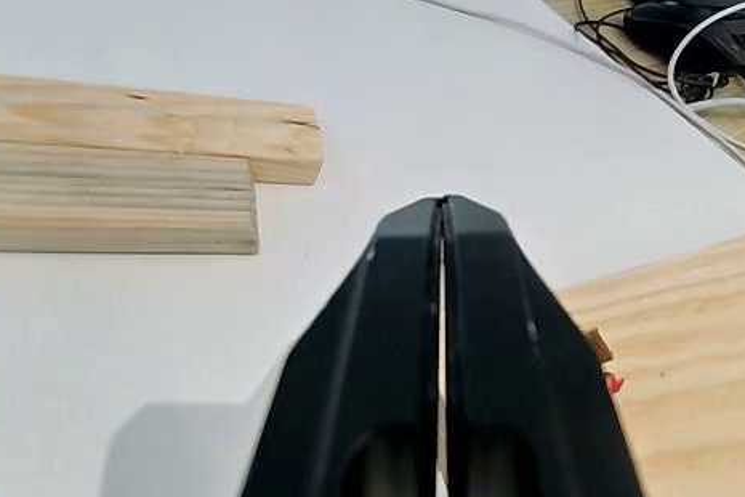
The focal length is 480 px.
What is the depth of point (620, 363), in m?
0.18
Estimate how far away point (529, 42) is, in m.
0.37
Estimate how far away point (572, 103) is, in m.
0.33
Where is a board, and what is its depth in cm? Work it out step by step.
Location: (5, 197)
Opposite edges: (92, 252), (94, 150)
Size in the image = √((94 − 92)² + (252 − 150)²) = 102 px
True size ≈ 3.8 cm
Depth = focal length × true size ÷ size in the image = 480 × 3.8 ÷ 102 = 17.9 cm
